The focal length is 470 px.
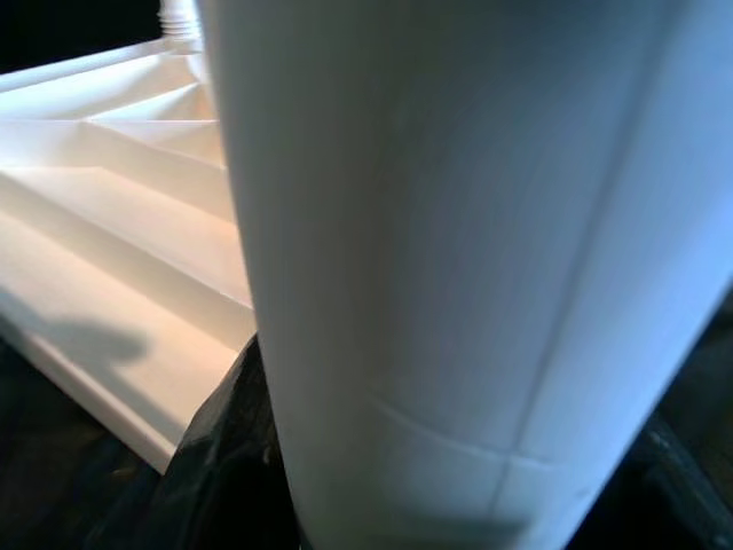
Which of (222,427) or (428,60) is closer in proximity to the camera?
(428,60)

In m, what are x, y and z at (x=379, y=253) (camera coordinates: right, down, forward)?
(0.001, -0.002, 0.049)

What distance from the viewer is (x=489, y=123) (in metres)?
0.041

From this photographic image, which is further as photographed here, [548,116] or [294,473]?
[294,473]

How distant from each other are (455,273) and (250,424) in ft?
0.112

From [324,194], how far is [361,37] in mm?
16

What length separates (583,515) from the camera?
60 mm

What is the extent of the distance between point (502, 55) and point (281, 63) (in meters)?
0.021

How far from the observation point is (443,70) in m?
0.040

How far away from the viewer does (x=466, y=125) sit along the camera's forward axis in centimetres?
4.2

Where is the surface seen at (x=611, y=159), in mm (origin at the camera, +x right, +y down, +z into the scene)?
(23, -10, 43)

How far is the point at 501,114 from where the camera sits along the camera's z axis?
4.1cm

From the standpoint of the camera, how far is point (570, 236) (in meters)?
0.045

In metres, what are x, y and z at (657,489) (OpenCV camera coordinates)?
(0.036, 0.027, 0.057)

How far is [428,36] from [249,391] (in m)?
0.050

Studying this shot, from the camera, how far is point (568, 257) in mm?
46

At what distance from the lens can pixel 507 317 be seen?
4.9cm

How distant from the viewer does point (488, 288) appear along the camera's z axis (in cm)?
4.8
